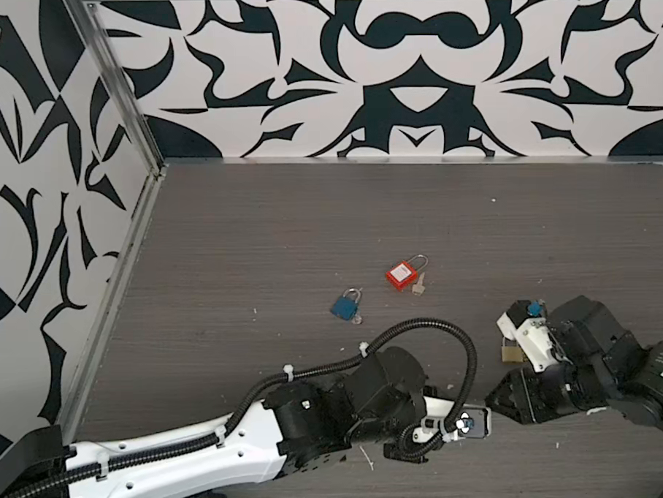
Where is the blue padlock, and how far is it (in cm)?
(345, 306), 99.8 cm
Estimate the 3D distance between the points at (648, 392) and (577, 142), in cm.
83.3
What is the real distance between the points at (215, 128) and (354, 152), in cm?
31.1
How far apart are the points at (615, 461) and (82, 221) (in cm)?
99.3
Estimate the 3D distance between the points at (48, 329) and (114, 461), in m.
0.573
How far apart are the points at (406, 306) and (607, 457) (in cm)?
40.3
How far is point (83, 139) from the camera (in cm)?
101.4
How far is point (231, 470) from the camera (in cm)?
50.6
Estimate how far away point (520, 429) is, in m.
0.865
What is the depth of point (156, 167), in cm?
126.6
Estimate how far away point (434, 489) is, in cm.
81.9
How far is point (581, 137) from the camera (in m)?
1.259
